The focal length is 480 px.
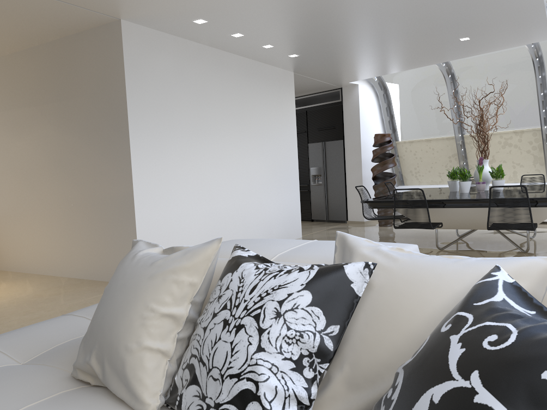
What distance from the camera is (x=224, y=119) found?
6.73m

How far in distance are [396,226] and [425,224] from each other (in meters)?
0.33

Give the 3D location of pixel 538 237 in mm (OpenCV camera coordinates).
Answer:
(3958, 480, 7223)

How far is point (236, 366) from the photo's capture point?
1210 mm

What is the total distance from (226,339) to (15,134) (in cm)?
621

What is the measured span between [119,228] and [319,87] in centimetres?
599

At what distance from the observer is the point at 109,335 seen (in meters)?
1.51

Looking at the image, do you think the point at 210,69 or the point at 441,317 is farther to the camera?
the point at 210,69

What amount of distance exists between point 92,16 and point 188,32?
1.16 m

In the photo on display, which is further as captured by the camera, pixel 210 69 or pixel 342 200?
pixel 342 200

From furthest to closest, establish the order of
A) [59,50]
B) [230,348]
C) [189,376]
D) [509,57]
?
[509,57] → [59,50] → [189,376] → [230,348]

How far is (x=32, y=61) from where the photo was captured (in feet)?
19.9

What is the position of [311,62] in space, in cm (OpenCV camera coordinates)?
(61, -228, 773)

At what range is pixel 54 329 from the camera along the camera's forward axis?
2.26 metres

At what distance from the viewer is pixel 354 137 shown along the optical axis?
1013 cm

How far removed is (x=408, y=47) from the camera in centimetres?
712

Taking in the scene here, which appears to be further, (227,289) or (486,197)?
(486,197)

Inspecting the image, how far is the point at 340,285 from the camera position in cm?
126

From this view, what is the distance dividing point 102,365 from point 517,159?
30.5 ft

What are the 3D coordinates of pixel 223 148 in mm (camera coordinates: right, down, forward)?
(-698, -777, 6689)

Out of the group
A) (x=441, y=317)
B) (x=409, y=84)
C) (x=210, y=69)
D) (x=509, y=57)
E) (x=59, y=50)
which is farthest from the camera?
(x=409, y=84)

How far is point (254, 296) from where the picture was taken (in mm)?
1308

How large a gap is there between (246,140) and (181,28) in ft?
6.64
